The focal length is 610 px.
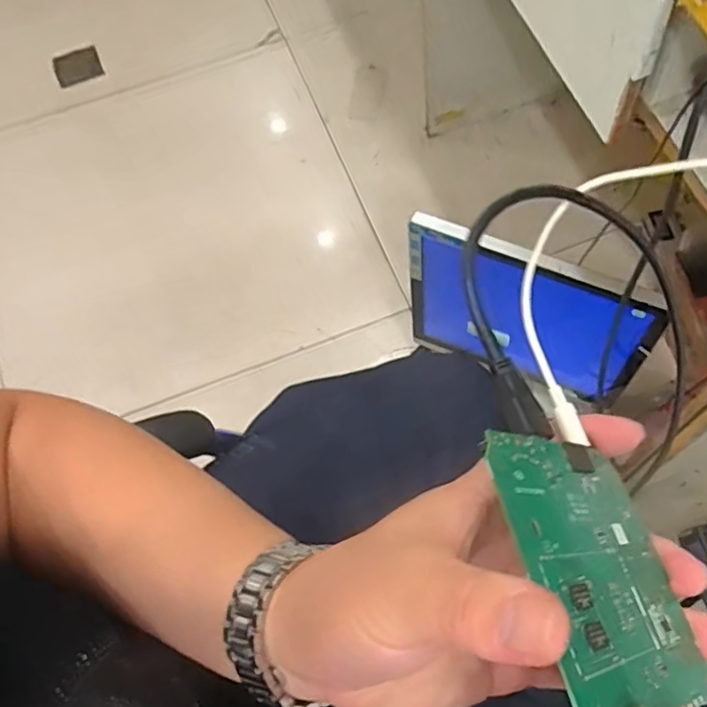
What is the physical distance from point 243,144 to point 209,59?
197mm

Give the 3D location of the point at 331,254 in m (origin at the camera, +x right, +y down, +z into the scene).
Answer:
(-0.036, -0.203, 1.397)

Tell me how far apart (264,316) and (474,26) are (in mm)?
689

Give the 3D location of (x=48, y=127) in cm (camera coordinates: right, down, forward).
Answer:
(-72.3, -52.5, 168.7)

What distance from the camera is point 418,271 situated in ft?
3.202

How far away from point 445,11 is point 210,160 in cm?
74.2

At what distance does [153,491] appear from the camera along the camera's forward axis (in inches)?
11.84

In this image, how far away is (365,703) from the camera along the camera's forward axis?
0.712 ft

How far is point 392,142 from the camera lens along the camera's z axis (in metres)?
1.543

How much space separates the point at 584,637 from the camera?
6.18 inches

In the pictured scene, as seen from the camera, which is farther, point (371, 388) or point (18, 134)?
point (18, 134)

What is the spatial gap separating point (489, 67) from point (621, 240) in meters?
0.667

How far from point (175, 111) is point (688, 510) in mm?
1520

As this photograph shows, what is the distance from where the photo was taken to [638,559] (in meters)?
0.208

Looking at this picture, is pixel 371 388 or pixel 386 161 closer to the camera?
pixel 371 388

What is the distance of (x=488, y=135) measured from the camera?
1349 mm

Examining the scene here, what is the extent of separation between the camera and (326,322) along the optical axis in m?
1.290

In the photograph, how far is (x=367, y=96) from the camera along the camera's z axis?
162.8 cm

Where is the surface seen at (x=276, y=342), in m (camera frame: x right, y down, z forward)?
(-0.145, -0.010, 1.280)

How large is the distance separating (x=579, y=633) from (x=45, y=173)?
1823 mm
